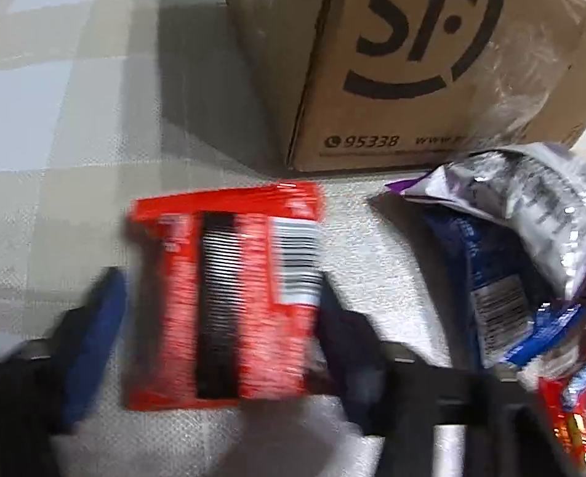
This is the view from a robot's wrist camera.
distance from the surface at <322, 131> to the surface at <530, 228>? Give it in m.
0.091 m.
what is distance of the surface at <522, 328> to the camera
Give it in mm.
127 mm.
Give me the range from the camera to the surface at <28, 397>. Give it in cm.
5.8 cm.
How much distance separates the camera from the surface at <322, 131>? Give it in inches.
5.5 in.
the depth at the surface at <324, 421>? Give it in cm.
11.8 cm.
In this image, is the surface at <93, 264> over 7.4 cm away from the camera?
Yes.
